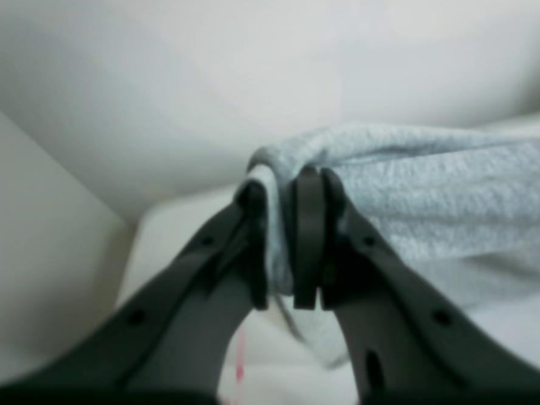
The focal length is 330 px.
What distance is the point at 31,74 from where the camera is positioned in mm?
492

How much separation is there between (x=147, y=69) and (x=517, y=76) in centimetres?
54.8

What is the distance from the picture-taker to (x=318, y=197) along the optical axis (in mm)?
99

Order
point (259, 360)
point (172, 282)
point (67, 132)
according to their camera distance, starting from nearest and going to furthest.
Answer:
point (172, 282) → point (259, 360) → point (67, 132)

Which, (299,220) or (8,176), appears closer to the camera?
(299,220)

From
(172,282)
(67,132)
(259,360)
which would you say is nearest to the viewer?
(172,282)

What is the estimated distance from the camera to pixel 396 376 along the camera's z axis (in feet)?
0.209

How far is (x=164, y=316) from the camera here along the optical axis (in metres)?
0.063

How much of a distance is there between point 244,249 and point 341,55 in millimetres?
446

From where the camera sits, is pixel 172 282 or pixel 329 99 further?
pixel 329 99

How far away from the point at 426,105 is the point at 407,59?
0.090 m

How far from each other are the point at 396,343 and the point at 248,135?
1.729ft

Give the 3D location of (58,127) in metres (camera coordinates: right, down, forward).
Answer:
(-0.342, -0.122, 0.561)

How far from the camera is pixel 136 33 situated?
447 mm

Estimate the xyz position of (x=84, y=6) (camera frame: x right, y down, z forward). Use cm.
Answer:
(-22.7, -24.0, 42.4)

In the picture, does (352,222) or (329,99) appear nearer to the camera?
(352,222)

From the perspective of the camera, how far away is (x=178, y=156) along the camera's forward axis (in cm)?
60.5

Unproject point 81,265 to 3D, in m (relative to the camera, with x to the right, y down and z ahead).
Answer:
(-0.345, 0.117, 0.629)

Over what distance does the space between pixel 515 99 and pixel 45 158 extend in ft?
2.595

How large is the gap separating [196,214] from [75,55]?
0.980 feet

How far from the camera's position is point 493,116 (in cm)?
52.7

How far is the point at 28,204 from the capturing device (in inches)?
22.26

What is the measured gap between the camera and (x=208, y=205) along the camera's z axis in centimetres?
62.3
